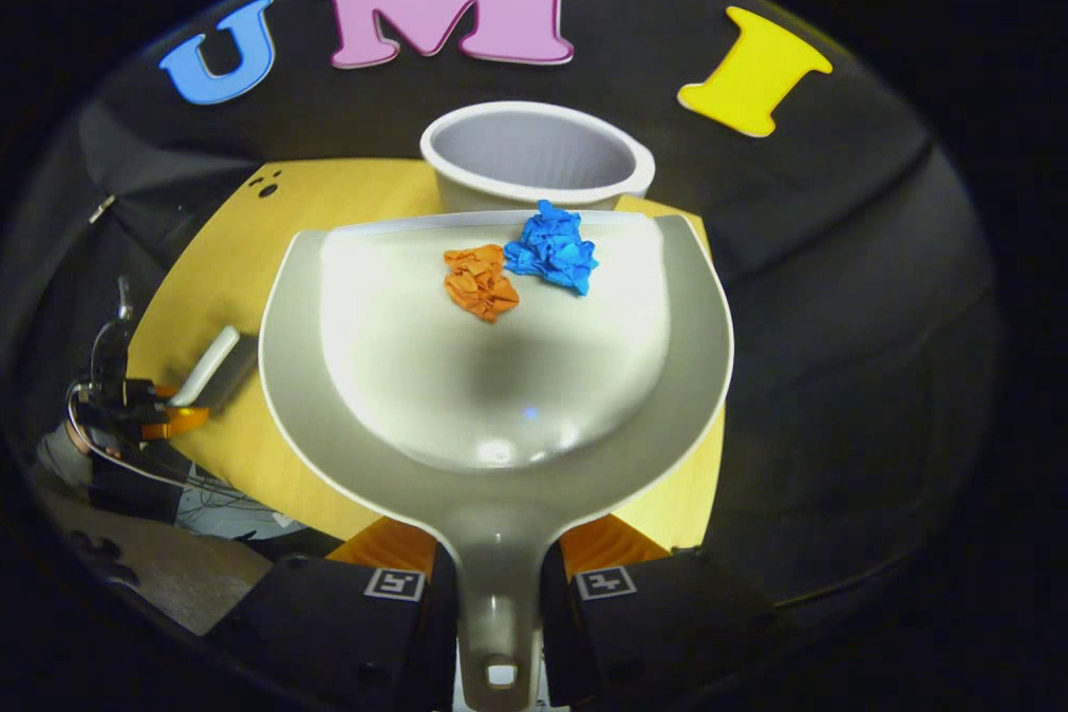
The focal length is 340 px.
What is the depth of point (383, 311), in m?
0.17
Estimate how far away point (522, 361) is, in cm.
15.7
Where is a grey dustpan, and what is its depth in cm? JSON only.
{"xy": [494, 374], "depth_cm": 15.6}
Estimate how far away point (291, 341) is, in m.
0.14
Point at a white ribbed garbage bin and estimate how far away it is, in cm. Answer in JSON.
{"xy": [536, 152], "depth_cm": 40.5}
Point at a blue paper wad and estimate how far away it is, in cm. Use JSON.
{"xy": [553, 247], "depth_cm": 16.1}
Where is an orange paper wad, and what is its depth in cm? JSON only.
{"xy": [480, 280], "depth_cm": 16.7}
